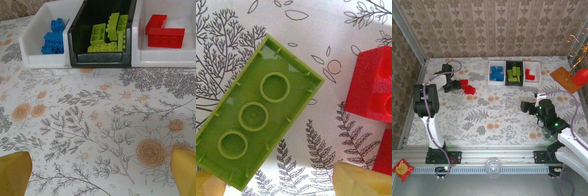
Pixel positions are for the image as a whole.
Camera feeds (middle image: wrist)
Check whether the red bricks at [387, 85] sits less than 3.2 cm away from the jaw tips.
no

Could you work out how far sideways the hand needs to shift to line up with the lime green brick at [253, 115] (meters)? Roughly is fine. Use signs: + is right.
-0.01

